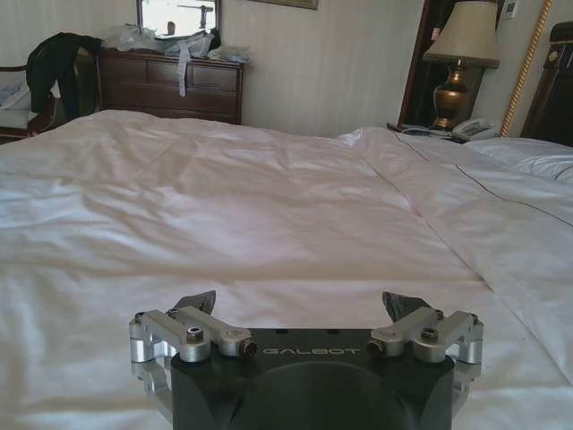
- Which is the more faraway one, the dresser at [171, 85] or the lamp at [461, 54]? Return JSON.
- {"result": "dresser"}
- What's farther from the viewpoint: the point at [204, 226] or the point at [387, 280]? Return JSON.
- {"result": "point at [204, 226]"}
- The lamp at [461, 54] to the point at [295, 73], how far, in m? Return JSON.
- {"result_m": 1.68}
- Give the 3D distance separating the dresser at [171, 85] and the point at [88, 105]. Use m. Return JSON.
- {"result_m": 0.69}
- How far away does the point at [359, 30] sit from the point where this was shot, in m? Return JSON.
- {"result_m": 3.24}
